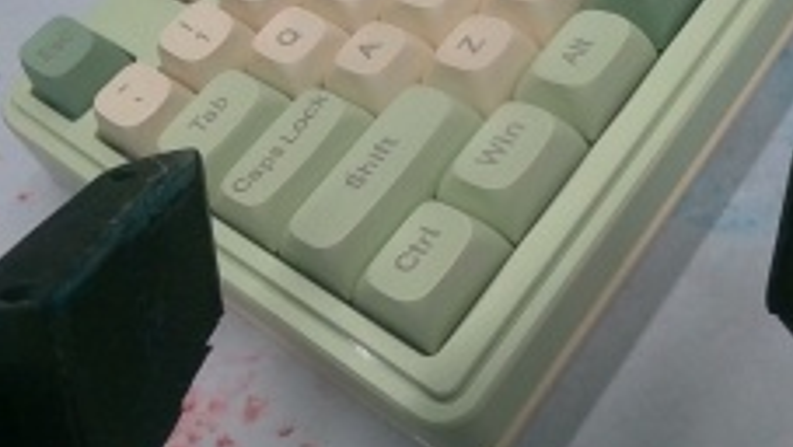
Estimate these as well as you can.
The depth of the key at (445, 253) is 121 millimetres.
The key at (445, 253) is roughly 17 millimetres across.
The 3D distance between the keyboard at (445, 22) and the key at (445, 253) comes to 53 millimetres.
The distance between the camera and the keyboard comes out to 149 millimetres.
